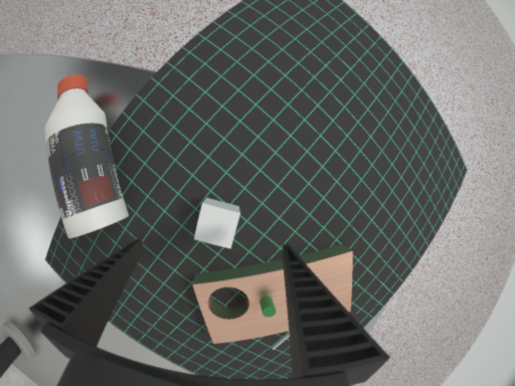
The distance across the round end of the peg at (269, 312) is 12 millimeters.
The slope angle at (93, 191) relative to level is 46 deg.
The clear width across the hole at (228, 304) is 37 millimeters.
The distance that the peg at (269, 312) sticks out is 16 millimeters.
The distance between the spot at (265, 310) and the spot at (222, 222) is 81 millimeters.
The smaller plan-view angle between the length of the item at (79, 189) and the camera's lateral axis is 75 deg.
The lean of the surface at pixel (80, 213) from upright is 73 deg.
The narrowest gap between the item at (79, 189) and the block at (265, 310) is 78 millimeters.
